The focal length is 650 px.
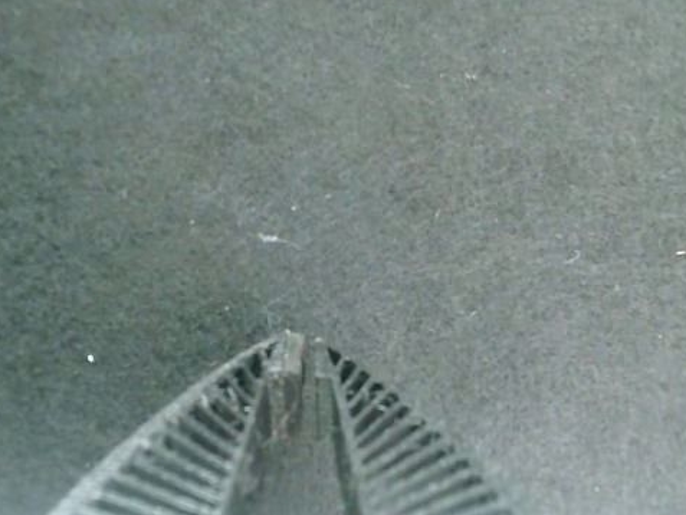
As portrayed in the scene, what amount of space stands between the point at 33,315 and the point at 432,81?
103 mm

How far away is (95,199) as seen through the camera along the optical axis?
0.143 meters

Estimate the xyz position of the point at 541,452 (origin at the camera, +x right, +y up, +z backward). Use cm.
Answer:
(4.3, -4.2, -14.2)

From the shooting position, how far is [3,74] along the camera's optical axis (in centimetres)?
14.6

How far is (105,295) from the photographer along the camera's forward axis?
0.464 ft

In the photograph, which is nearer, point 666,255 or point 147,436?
point 147,436

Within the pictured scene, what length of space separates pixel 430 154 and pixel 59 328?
9.0 cm

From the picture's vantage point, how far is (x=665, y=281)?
0.485ft

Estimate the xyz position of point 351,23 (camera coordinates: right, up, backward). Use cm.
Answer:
(0.2, 5.4, -15.1)

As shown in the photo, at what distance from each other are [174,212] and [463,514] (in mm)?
90

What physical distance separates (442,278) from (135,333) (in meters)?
0.068

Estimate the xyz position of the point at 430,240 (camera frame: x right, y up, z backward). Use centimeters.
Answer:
(2.0, 0.4, -14.6)

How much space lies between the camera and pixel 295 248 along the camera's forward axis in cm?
14.4

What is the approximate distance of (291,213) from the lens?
0.476ft

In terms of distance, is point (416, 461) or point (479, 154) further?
point (479, 154)

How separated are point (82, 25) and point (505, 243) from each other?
108 mm

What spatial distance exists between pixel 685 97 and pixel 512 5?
4.5cm

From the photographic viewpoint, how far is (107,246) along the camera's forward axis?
0.142m

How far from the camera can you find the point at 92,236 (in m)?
0.142

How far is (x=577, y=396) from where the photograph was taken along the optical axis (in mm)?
144
